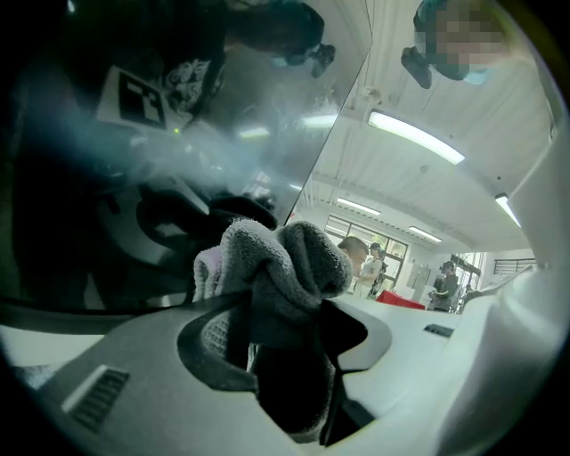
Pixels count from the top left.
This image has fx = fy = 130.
### As seen in the photo, which lies farther from the camera: the spot at x=358, y=180 or the spot at x=380, y=133?
The farther one is the spot at x=358, y=180.

### As seen in the photo, which lies farther from the camera: the spot at x=337, y=158 or the spot at x=357, y=137?
The farther one is the spot at x=337, y=158.

### As seen in the photo, which lies farther from the camera: the spot at x=370, y=181 or the spot at x=370, y=161?
The farther one is the spot at x=370, y=181.

### Given 7 meters, is the spot at x=381, y=189 nearer the camera than that?
yes

### How far is the spot at x=337, y=158 to the spot at x=358, y=180? In metres, please.
About 0.82 meters.

